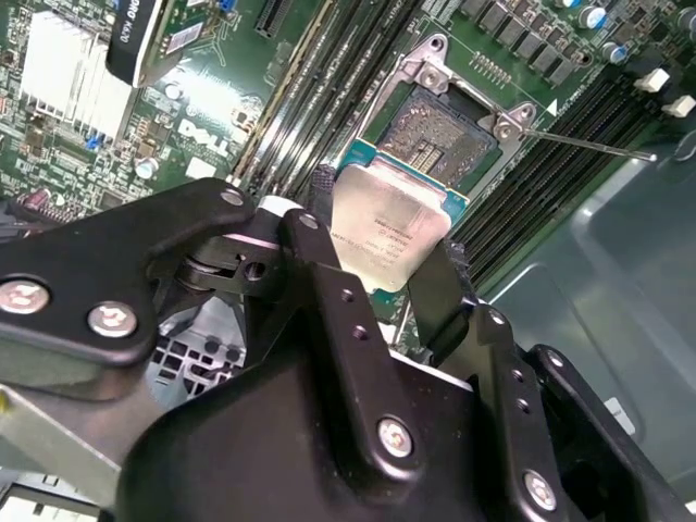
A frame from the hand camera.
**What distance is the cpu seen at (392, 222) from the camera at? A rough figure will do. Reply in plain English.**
The camera is 15 centimeters from the cpu seen at (392, 222).

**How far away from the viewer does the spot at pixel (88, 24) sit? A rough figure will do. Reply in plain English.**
The camera is 19 centimeters from the spot at pixel (88, 24).

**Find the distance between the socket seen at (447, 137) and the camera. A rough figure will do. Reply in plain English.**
I'd estimate 21 centimeters.

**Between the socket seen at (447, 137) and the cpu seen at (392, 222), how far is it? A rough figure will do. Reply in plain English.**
It comes to 9 centimeters.

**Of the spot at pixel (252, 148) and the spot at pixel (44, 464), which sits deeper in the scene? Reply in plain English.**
The spot at pixel (252, 148) is further away.

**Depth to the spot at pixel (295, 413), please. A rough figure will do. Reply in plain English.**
The camera is 7 centimeters from the spot at pixel (295, 413).

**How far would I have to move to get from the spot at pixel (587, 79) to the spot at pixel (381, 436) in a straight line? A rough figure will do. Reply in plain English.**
Best guess: 21 centimeters.

